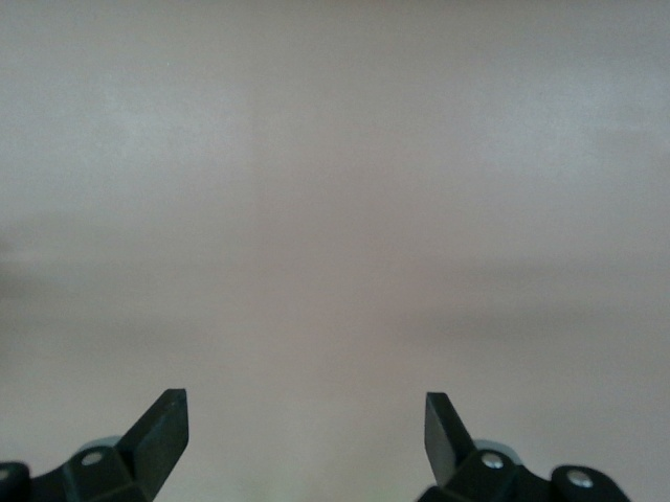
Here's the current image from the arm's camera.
Q: Less than 100cm between the lens and the surface at (x=384, y=227)? Yes or no?
A: Yes.
Q: Estimate the distance from the camera to the surface at (x=558, y=55). Round it.
A: About 53cm.
Q: Less than 80cm between the lens and the surface at (x=209, y=38)? Yes or no?
A: Yes.
Q: How far from the surface at (x=103, y=331) is the surface at (x=558, y=55)? Round it.
A: About 75cm.
Q: Figure out the depth difference between the surface at (x=103, y=331) and the closer surface at (x=108, y=483)
Round it.
A: About 51cm.
Q: Where along the depth axis is the surface at (x=451, y=323), counting from the camera? Round it.
A: About 60cm.
